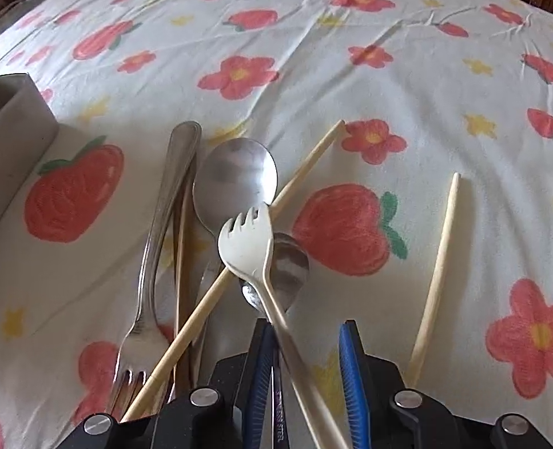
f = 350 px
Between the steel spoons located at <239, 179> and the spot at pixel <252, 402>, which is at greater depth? The steel spoons located at <239, 179>
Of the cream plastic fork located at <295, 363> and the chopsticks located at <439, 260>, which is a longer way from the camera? The chopsticks
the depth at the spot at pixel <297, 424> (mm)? About 119 mm
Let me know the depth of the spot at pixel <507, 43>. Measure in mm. About 258 mm
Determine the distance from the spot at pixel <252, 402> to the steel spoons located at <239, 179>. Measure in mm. About 112 mm
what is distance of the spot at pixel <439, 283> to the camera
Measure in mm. About 142 mm
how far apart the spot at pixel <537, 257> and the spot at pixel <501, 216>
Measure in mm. About 30 mm
